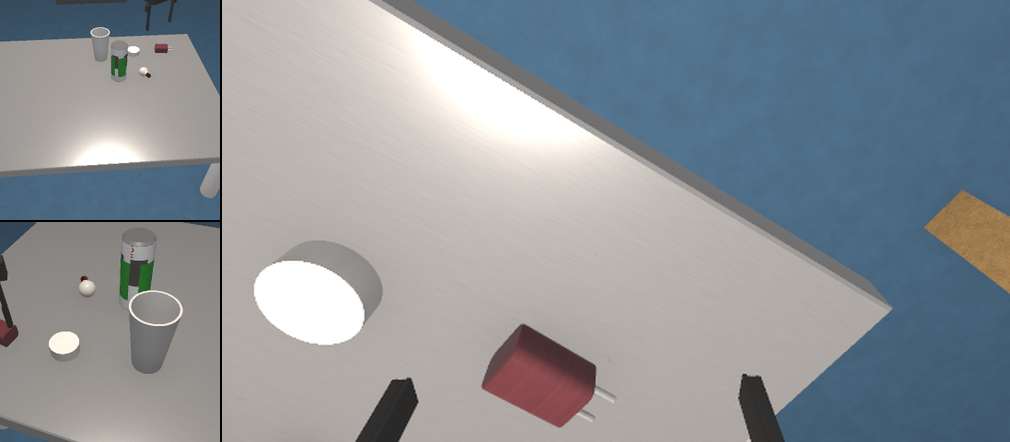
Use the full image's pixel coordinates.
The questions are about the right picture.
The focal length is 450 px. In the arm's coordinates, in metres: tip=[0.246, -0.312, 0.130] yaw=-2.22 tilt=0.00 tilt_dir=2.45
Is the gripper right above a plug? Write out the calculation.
Plug: at (542, 377)
Spot straight below the gripper: (591, 271)
Offset right in the picture ≈ -0.023 m
Offset up in the picture ≈ -0.044 m
Picture right, in the arm's axes = (cos(yaw), sin(yaw)) = (cos(-2.22), sin(-2.22)) = (-0.605, -0.797)
Picture up, in the arm's axes = (-sin(yaw), cos(yaw)) = (0.797, -0.605)
Move = offset right × picture right + offset up × picture up = -0.023 × (-0.605, -0.797) + (-0.044) × (0.797, -0.605) = (-0.021, 0.045) m
New position = tip + move = (0.246, -0.312) + (-0.021, 0.045) = (0.225, -0.267) m
Length of the move = √((-0.021)² + 0.045²) = 0.050 m
Lined up (within 0.02 m)? 0.050 ≥ 0.02, so no
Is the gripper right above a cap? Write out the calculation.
Cap: at (318, 291)
Spot straight below the gripper: (591, 271)
Offset right in the picture ≈ -0.117 m
Offset up in the picture ≈ 0.003 m
Picture right, in the arm's axes = (cos(yaw), sin(yaw)) = (cos(-2.22), sin(-2.22)) = (-0.605, -0.797)
Picture up, in the arm's axes = (-sin(yaw), cos(yaw)) = (0.797, -0.605)
Move = offset right × picture right + offset up × picture up = -0.117 × (-0.605, -0.797) + 0.003 × (0.797, -0.605) = (0.073, 0.091) m
New position = tip + move = (0.246, -0.312) + (0.073, 0.091) = (0.319, -0.221) m
Length of the move = √(0.073² + 0.091²) = 0.117 m
Lined up (within 0.02 m)? 0.117 ≥ 0.02, so no
